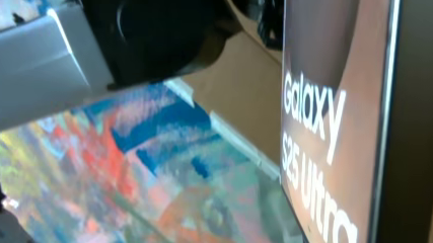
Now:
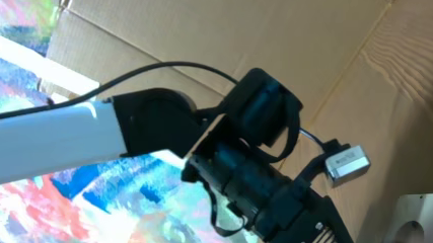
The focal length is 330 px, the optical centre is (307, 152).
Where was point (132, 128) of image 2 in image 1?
moved
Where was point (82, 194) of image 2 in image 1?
[135, 151]
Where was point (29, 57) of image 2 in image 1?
hidden
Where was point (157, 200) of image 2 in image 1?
[205, 176]
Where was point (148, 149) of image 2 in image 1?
moved
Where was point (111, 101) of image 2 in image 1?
moved
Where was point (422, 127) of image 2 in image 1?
out of view
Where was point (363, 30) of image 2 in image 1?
out of view
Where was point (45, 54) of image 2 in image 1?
hidden
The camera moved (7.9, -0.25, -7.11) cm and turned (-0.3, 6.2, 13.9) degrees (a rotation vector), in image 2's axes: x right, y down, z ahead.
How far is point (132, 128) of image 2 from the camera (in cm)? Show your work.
Match in image 1: it moved, so can't triangulate
Depth ≈ 28.6 cm
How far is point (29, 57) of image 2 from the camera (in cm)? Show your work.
Match in image 1: hidden, so can't triangulate
Depth ≈ 75.4 cm
